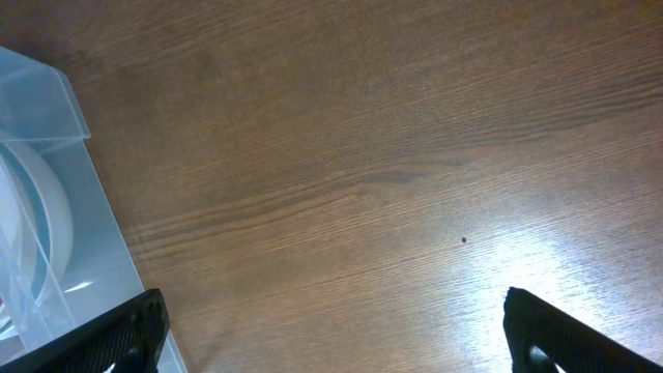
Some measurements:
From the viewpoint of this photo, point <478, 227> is 31 cm away.
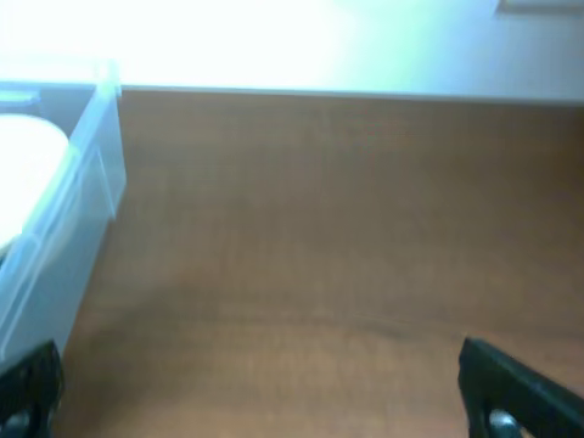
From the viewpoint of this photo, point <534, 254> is 43 cm away.
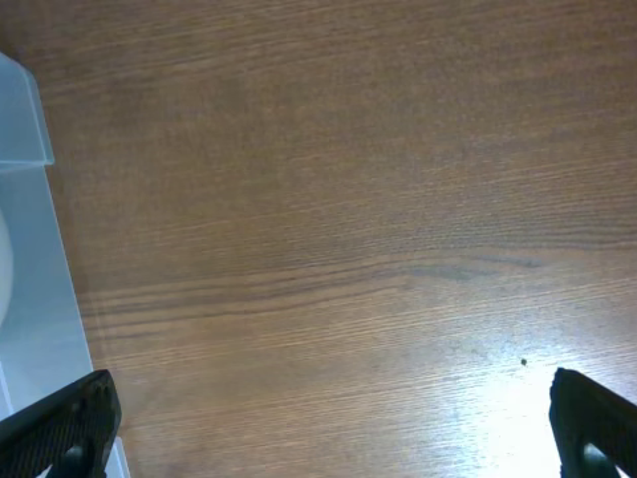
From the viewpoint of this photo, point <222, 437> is 32 cm away.
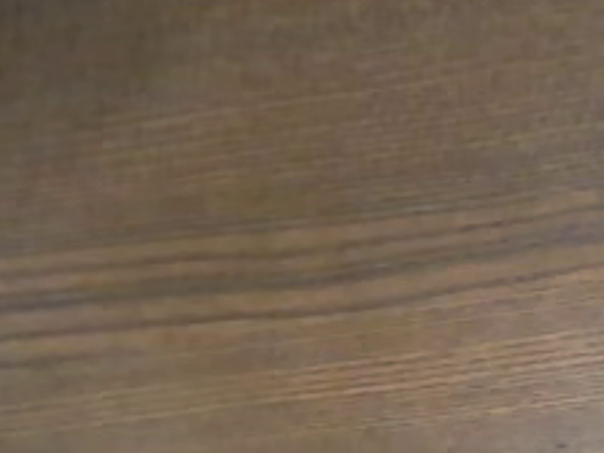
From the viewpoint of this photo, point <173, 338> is 30 cm away.
